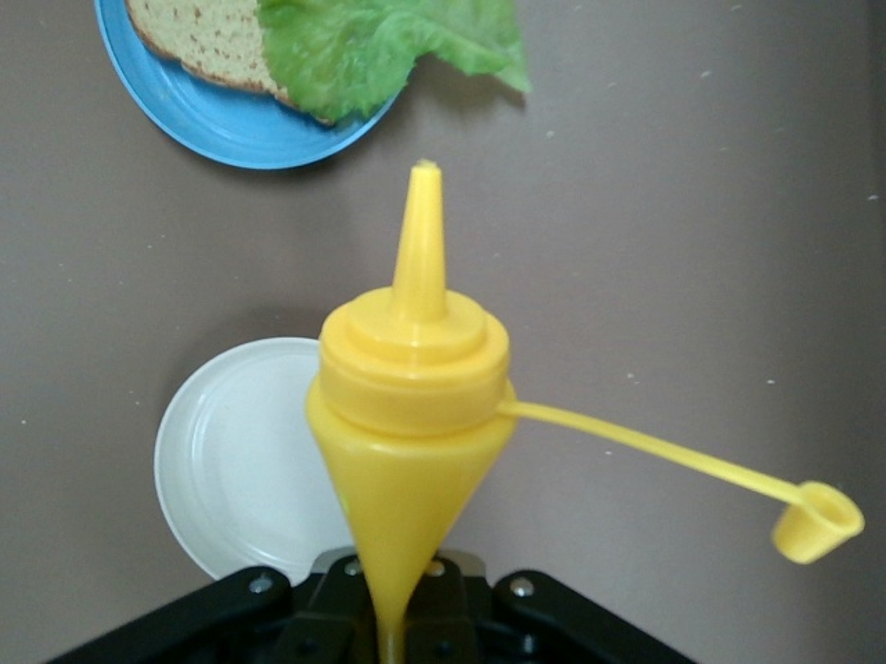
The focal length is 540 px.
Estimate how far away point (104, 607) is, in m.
0.418
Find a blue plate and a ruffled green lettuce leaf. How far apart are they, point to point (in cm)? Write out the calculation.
Blue plate: pixel (244, 130), depth: about 33.1 cm
Ruffled green lettuce leaf: pixel (342, 56), depth: about 31.3 cm
Difference across the image: about 7.5 cm
Depth difference = 33.1 - 31.3 = 1.8 cm
Distance = sqrt(difference across the image^2 + depth difference^2) = sqrt(7.5^2 + 1.8^2) = 7.7 cm
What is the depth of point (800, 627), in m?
0.417
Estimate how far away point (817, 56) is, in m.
0.334
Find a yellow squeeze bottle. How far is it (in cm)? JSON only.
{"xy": [413, 407], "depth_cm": 9.6}
